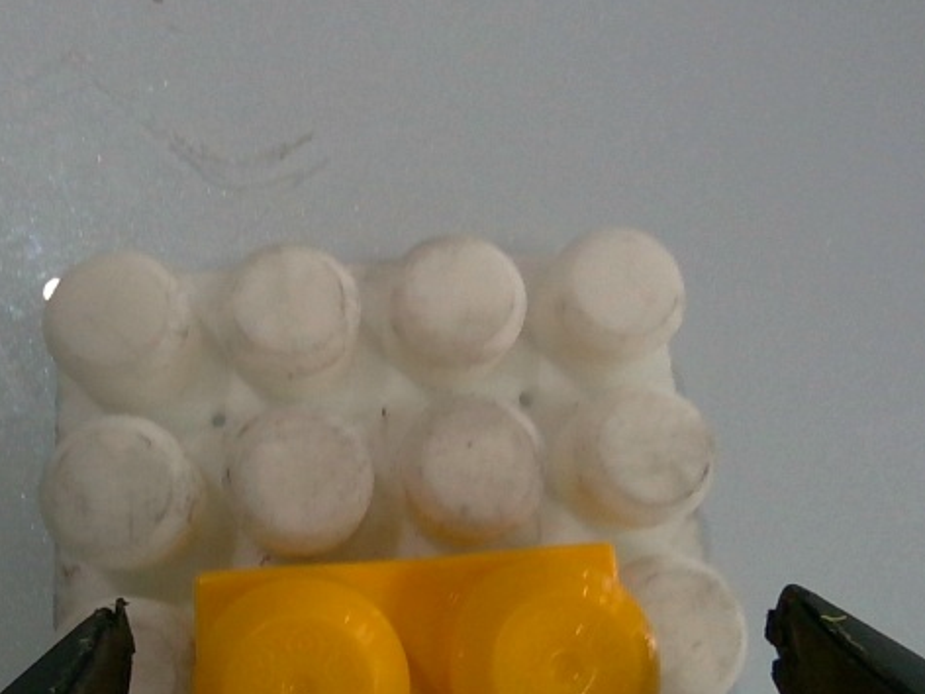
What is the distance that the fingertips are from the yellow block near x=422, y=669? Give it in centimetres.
1.0 centimeters

